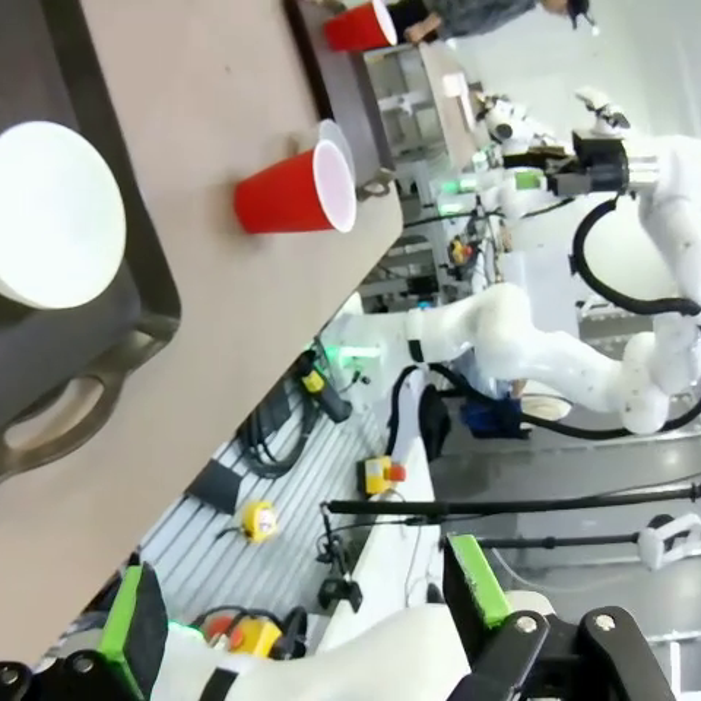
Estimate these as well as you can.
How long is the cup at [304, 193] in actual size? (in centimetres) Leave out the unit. 13.1
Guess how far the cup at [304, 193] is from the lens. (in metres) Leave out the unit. 0.502
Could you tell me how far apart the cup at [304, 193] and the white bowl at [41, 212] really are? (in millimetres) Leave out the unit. 292
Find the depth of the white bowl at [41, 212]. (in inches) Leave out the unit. 10.7
